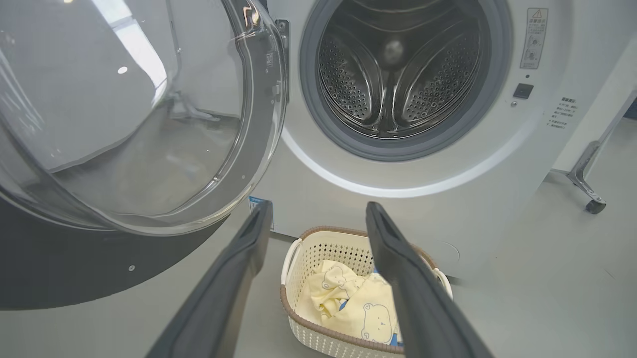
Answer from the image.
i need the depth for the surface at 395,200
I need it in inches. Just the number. 19.8
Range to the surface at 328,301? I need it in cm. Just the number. 47.9
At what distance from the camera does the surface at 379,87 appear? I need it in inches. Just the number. 27.6
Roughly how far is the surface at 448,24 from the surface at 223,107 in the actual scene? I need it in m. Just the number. 0.564
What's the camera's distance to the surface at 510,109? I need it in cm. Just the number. 37.6
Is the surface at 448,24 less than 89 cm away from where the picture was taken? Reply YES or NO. YES
